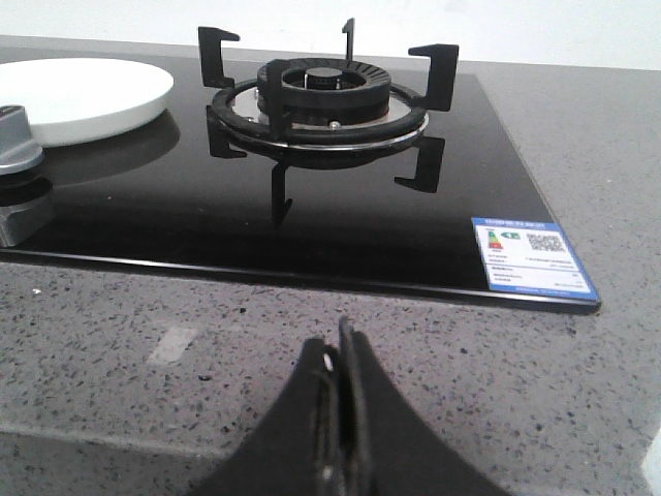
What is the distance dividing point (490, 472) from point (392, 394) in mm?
92

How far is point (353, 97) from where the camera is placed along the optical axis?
1.235 feet

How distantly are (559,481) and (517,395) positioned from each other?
3.3 cm

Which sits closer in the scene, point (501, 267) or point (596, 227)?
point (501, 267)

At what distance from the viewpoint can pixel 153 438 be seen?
16.2 centimetres

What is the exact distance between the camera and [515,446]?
0.541ft

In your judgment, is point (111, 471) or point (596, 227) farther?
point (596, 227)

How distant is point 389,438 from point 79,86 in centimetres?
47.1

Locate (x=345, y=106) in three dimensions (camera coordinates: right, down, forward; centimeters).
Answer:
(1.4, -9.5, 37.6)

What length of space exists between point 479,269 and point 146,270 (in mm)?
155

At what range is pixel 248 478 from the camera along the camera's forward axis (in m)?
0.064

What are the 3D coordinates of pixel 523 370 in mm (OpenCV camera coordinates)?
(74, 51, 194)

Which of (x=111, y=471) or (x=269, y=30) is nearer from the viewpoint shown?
(x=111, y=471)

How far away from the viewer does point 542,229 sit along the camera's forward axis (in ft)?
0.891

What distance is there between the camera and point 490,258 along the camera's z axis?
0.246 meters

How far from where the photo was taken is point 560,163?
1.217 feet

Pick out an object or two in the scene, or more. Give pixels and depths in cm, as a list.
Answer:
- plate (82, 95): 44.0 cm

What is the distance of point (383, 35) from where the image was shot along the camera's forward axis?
2.150 ft
